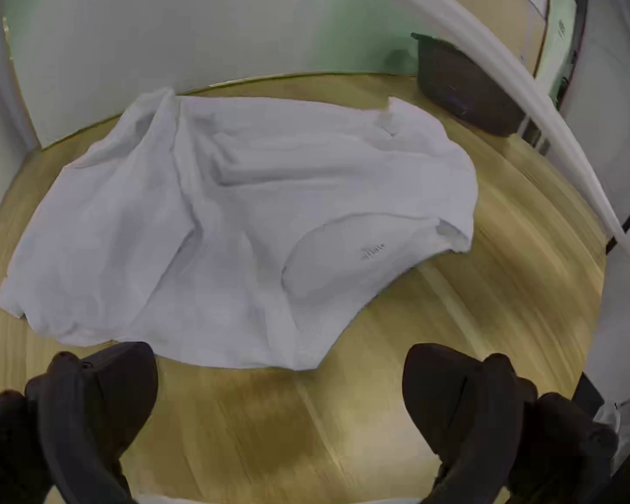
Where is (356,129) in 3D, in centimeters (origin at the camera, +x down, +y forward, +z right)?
(-16.5, 31.1, 6.1)

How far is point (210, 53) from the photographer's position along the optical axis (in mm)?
354

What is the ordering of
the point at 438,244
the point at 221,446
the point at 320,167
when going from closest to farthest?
the point at 221,446 → the point at 438,244 → the point at 320,167

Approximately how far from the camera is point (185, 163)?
19.8 cm

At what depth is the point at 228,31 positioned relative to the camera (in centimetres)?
33.8

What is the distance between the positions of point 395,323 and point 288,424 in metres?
0.103

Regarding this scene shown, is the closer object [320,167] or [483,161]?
[320,167]

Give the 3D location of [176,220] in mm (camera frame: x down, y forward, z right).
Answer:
(-24, 175, -110)

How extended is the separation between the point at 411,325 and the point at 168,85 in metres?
0.551

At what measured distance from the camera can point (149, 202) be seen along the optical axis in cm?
17.3

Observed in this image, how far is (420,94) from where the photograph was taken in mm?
523

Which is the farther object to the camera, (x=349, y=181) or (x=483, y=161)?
(x=483, y=161)

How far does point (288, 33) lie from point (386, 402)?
63.4 cm

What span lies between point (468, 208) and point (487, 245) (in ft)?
0.153

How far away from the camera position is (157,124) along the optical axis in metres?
0.204

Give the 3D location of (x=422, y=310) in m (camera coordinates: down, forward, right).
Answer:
(0.047, 0.187, 0.087)

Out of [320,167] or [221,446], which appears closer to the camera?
[221,446]

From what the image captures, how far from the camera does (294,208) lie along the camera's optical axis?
218 millimetres

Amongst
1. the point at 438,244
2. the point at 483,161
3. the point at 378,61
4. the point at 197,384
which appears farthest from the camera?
the point at 378,61

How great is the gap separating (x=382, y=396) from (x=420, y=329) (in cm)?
5.9

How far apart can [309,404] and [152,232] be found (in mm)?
170

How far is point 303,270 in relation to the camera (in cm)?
18.6

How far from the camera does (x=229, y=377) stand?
0.142 metres
